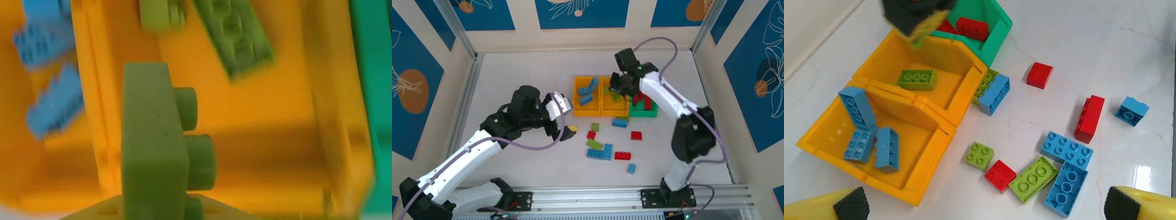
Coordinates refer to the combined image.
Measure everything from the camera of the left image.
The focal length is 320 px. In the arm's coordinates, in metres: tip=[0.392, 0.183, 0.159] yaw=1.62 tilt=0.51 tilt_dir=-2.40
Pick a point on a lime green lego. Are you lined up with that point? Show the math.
Lime green lego: at (155, 156)
Spot straight below the gripper: (224, 130)
Error right in the image ≈ 0.012 m (as if seen from straight overhead; perspective puts the point's pixel left of the landing spot)
Error up in the image ≈ 0.028 m (as if seen from straight overhead; perspective puts the point's pixel below the landing spot)
Image right, in the arm's axes = (cos(yaw), sin(yaw)) = (cos(1.62), sin(1.62)) = (-0.049, 0.999)
Image up, in the arm's axes = (-sin(yaw), cos(yaw)) = (-0.999, -0.049)
Move = error right × image right + error up × image up = 0.012 × (-0.049, 0.999) + 0.028 × (-0.999, -0.049) = (-0.029, 0.011) m
Goal = tip + move = (0.392, 0.183) + (-0.029, 0.011) = (0.363, 0.194) m
Distance to move = √((-0.029)² + 0.011²) = 0.031 m
Lined up (within 0.02 m)? 0.031 ≥ 0.02, so no
